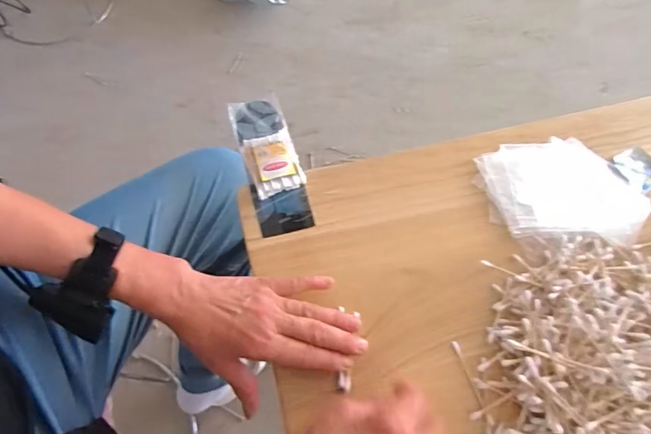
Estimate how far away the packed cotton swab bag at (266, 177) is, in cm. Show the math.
Endpoints: (255, 100), (292, 232)
Actual span ≈ 16.2 cm
Span in the image = √((292 − 255)² + (232 − 100)²) = 137 px
Focal length ≈ 440 px
Depth = focal length × actual span / span in the image = 440 × 16.2 / 137 = 52.0 cm
